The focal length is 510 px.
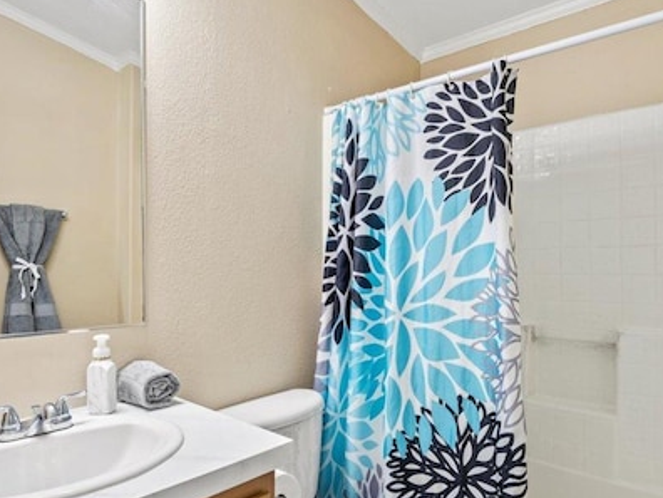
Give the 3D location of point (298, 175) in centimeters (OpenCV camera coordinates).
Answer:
(-13, -28, 200)

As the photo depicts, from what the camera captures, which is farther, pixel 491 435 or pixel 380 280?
pixel 380 280

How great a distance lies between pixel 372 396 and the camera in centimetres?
183

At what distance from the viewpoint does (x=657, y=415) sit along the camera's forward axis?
2002 millimetres

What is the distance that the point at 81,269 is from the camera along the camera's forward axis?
1374 millimetres

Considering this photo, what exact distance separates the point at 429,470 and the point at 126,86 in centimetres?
151

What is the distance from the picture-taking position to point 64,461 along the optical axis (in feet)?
3.65

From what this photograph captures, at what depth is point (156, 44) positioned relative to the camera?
1.56m

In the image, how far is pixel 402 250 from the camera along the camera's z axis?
70.2 inches

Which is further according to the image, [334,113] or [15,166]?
[334,113]

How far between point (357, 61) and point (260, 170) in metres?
0.79

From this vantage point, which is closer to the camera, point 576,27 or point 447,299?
point 447,299

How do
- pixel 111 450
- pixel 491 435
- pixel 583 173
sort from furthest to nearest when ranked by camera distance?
1. pixel 583 173
2. pixel 491 435
3. pixel 111 450

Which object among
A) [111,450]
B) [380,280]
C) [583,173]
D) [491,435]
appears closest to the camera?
[111,450]

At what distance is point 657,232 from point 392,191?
1.10 m

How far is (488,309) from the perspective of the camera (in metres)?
1.57

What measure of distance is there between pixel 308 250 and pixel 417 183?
519mm

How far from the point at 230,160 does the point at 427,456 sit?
118 centimetres

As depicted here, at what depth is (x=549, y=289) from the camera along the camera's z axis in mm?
2297

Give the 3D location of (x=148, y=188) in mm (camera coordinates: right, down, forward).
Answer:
(-545, -177, 1507)

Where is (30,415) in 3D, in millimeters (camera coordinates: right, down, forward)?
(-751, 414, 1232)

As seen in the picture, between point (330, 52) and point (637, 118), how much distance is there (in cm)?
126

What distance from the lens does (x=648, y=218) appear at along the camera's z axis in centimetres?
208
